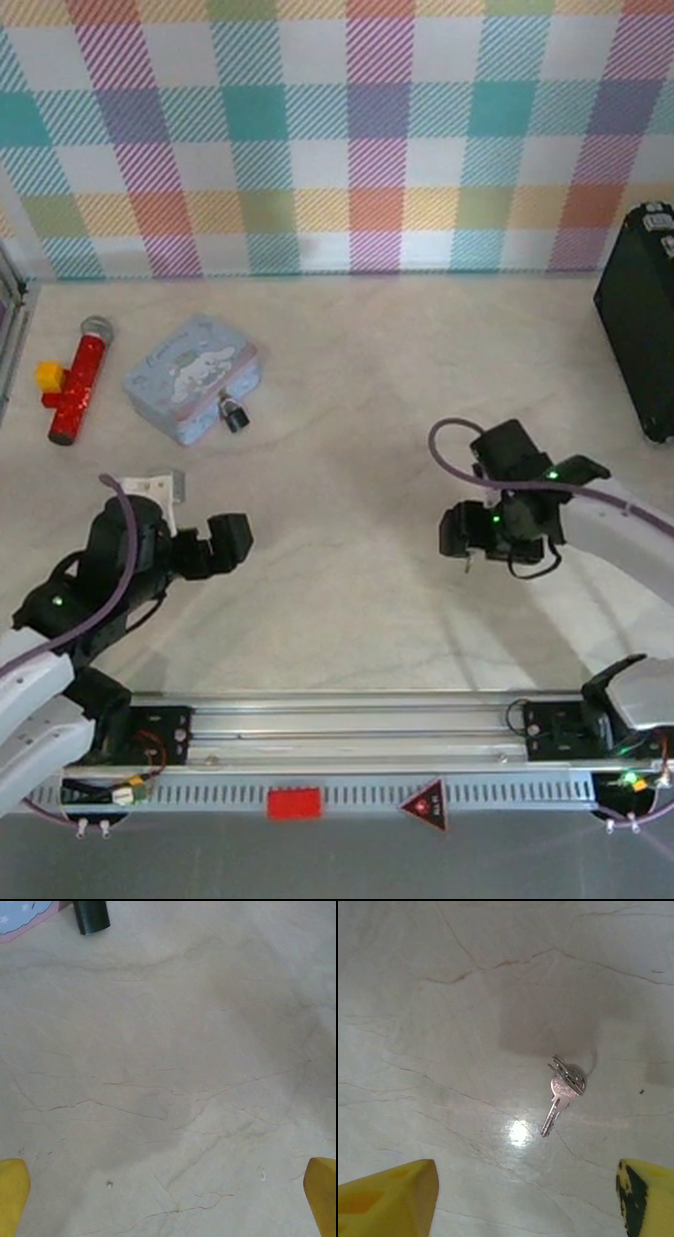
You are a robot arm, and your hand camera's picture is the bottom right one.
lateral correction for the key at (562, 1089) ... right
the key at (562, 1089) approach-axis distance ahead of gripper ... 0.047 meters
